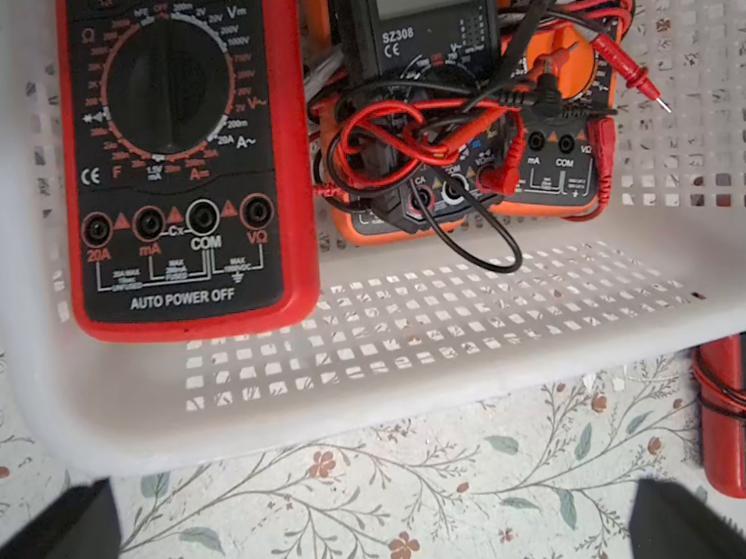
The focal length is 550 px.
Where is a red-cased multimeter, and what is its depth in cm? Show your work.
Pixel: (184, 109)
Edges: (60, 69), (299, 52)
Span in pixels = √((299 − 60)² + (69 − 52)²) = 240 px
True span ≈ 8.4 cm
Distance from the camera = focal length × true span ÷ span in pixels = 550 × 8.4 ÷ 240 = 19.2 cm
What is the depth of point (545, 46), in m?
0.293
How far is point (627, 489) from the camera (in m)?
0.373
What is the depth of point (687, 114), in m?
0.313
